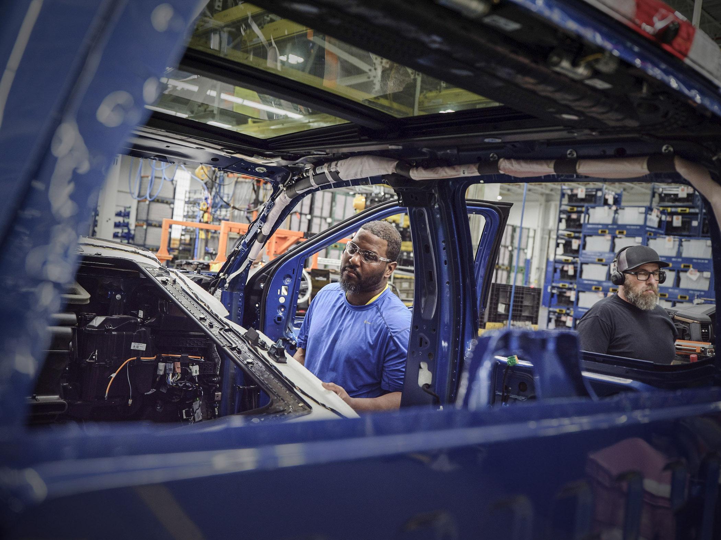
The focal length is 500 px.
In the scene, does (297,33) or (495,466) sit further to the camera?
(297,33)

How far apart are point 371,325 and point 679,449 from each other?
6.29 ft

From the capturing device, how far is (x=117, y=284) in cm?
292

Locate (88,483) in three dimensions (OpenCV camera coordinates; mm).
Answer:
(-288, 227, 531)

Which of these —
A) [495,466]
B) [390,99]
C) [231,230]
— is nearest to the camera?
[495,466]

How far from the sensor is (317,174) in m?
3.04

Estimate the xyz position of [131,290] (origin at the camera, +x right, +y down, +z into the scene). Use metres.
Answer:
(-1.36, 0.12, 2.97)

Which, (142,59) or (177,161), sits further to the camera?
(177,161)

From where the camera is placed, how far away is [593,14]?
0.98m

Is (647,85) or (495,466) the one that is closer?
(495,466)

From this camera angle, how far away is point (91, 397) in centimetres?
264

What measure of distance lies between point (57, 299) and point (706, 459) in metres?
1.42

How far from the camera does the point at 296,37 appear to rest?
1641mm

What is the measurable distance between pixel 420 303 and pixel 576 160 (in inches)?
45.9

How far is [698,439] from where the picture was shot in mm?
1197

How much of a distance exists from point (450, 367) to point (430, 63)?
5.58ft

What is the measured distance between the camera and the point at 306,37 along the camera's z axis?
163cm

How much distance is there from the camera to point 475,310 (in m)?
2.66

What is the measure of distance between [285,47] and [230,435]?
1.44 meters

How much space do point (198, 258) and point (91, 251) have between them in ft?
39.4

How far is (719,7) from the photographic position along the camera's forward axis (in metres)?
10.2

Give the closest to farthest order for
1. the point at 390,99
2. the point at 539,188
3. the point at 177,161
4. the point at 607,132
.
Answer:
1. the point at 607,132
2. the point at 390,99
3. the point at 177,161
4. the point at 539,188

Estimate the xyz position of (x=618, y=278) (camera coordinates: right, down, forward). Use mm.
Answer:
(1880, 65, 3639)
